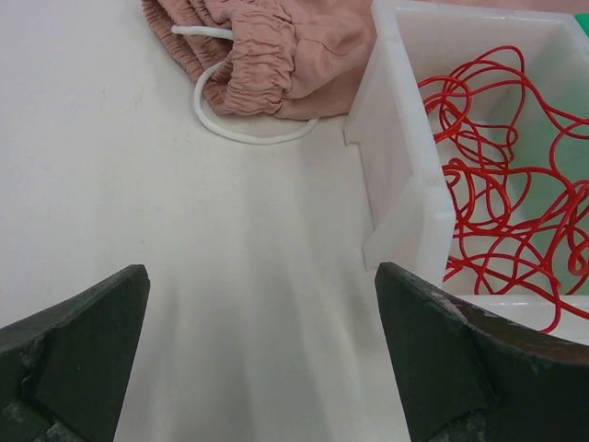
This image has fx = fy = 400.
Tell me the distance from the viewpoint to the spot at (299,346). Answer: 19.8 centimeters.
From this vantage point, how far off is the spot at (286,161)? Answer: 25.7 centimeters.
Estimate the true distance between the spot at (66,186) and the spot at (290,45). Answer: 15.6 centimeters.
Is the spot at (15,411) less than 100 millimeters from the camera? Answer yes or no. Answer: Yes.
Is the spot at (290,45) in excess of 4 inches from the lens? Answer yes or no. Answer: Yes.
